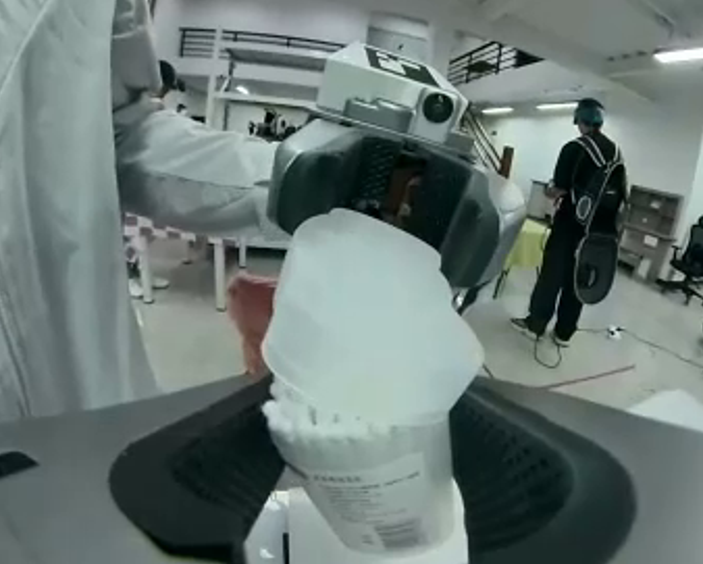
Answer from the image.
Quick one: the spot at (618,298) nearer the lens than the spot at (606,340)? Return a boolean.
false
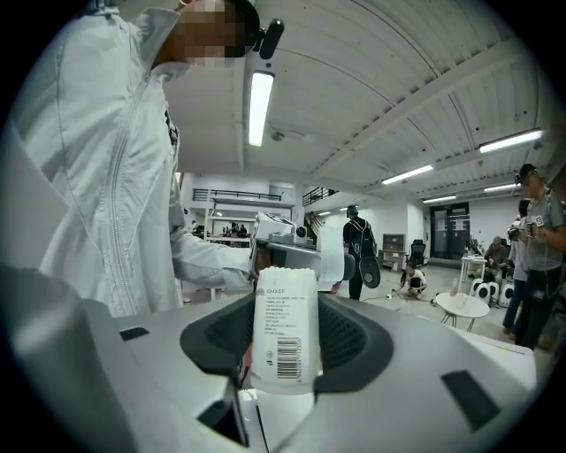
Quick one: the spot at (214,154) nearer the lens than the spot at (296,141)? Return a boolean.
false
